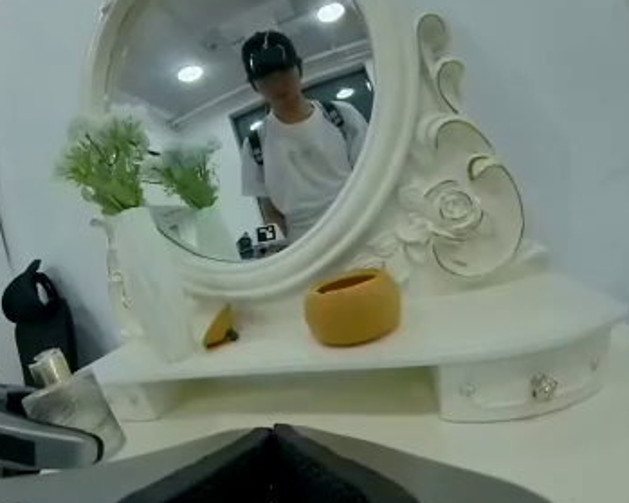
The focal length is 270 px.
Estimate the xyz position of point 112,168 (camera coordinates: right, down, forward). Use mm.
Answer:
(-253, -115, 292)

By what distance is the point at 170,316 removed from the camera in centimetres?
30.4

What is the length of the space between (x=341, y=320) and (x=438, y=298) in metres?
0.14

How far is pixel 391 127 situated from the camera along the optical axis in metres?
0.29

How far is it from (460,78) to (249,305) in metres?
0.38

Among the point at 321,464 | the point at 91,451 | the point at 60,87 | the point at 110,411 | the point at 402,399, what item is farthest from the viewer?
the point at 60,87

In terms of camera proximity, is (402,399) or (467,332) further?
(402,399)

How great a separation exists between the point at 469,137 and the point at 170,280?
0.39 metres

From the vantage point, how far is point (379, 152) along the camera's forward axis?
29.8 centimetres

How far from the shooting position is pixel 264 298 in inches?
13.98

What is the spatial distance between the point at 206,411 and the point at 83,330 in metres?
0.61

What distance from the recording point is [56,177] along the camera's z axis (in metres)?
0.25

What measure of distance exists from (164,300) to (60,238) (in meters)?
0.61

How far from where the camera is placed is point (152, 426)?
302 mm

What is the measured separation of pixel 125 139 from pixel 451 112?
1.286 feet

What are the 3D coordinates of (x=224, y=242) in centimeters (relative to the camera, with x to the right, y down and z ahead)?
(-16.0, -1.9, 47.0)

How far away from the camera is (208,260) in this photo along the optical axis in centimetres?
37.9

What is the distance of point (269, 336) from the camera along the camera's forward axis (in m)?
0.33

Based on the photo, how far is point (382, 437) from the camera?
22.5 centimetres

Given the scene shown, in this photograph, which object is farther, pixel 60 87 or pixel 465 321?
pixel 60 87

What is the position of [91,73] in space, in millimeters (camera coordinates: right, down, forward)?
(-390, -346, 363)

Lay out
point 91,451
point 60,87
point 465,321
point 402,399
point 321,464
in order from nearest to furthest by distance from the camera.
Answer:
point 321,464 → point 91,451 → point 465,321 → point 402,399 → point 60,87

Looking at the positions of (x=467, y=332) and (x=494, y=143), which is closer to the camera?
(x=467, y=332)
